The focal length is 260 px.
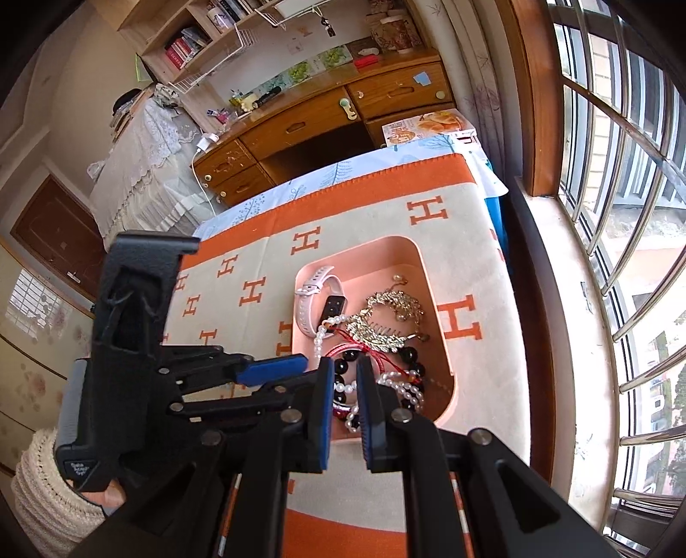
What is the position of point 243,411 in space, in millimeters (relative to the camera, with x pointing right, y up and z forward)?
(-50, -57, 114)

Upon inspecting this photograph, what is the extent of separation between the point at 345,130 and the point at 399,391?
101.3 centimetres

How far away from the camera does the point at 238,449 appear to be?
0.066 meters

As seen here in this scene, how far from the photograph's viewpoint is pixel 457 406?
18.3 centimetres

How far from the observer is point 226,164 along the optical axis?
997 mm

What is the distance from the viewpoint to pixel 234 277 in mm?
409

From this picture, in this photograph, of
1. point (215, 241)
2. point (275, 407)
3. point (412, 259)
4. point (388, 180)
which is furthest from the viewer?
point (215, 241)

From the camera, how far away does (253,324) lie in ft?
1.092

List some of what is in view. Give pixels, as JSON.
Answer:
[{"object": "knitted cream sleeve", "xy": [46, 485]}, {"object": "tray", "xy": [428, 301]}]

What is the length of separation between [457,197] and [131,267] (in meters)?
0.327

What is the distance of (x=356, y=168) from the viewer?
0.418m

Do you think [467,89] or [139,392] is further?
[467,89]

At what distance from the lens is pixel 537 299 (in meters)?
0.634

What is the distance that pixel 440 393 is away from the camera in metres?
0.188

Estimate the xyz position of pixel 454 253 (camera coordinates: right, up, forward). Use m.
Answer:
(0.114, 0.044, 0.253)

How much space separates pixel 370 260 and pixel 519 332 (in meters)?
0.164

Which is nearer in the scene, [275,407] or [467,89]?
[275,407]

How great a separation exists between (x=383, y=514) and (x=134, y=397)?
202 millimetres
